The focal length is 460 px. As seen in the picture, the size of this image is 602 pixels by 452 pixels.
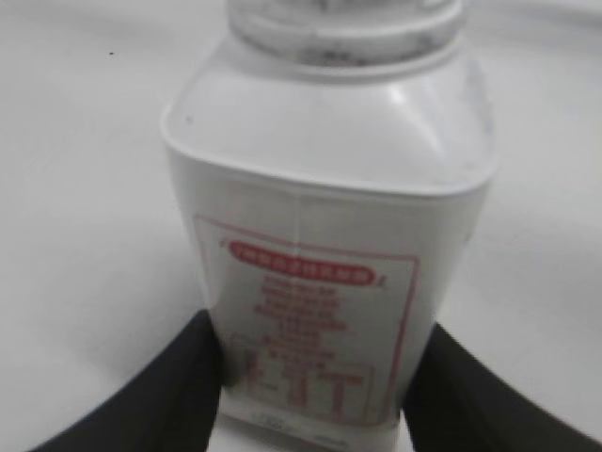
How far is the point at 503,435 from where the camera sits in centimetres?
6.9

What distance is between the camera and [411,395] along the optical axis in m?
0.108

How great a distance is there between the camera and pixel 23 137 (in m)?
0.220

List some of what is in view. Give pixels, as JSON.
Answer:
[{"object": "bottle", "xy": [324, 235]}]

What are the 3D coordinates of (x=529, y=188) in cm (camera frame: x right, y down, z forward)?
(10.3, -1.0, 21.0)

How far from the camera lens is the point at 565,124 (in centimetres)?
25.4

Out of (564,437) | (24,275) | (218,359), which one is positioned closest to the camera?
(564,437)

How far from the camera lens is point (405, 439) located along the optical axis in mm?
126

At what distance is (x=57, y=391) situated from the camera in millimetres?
131

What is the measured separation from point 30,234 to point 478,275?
16.7 cm

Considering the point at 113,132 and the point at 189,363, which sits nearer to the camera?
the point at 189,363

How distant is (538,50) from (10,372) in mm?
356

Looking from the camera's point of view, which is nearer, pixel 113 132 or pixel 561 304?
pixel 561 304

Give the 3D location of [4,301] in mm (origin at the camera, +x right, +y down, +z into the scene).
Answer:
(-96, 30, 152)

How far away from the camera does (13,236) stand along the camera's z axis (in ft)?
0.567

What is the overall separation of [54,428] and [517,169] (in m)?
0.209

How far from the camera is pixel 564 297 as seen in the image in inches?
6.53

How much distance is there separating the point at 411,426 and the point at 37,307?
0.120 meters
